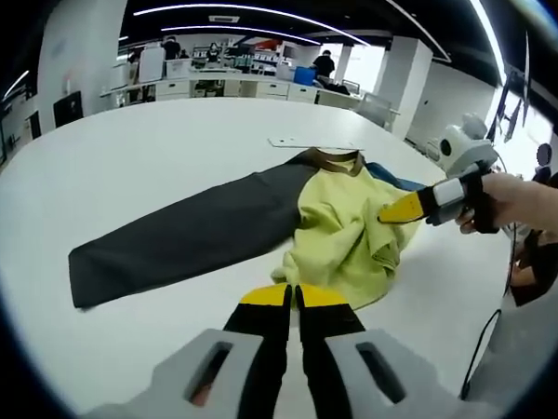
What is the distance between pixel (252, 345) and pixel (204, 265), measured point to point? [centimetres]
15.0
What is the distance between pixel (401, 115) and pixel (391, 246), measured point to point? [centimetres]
447.5
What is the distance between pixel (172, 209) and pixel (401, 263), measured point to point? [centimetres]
32.1
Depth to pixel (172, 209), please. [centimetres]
23.7
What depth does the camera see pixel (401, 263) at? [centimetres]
22.8
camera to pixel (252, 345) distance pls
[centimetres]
5.5
